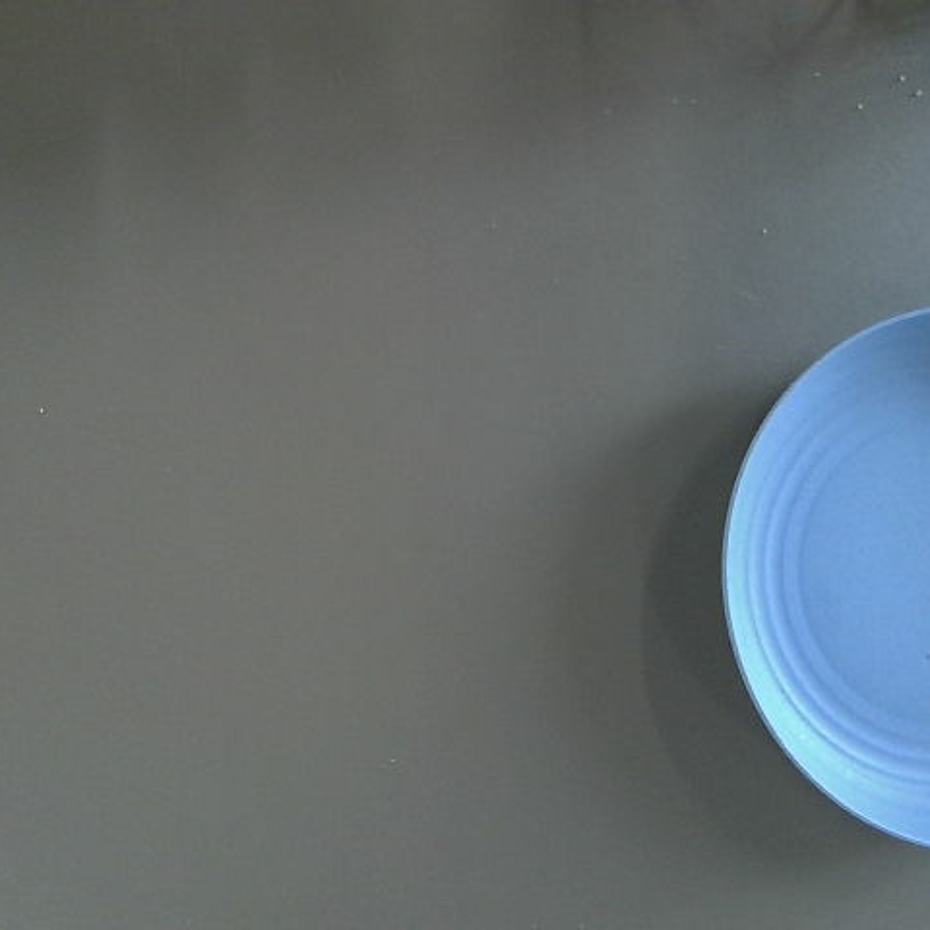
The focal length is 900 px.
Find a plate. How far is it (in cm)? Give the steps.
Location: (892, 547)
Endpoints: (890, 320), (890, 832)
Span in the image = 832 − 320 = 512 px
True span ≈ 20.7 cm
Depth = focal length × true span / span in the image = 900 × 20.7 / 512 = 36.4 cm
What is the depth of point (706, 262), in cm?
39.8
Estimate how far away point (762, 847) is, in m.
0.379
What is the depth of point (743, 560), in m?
0.369
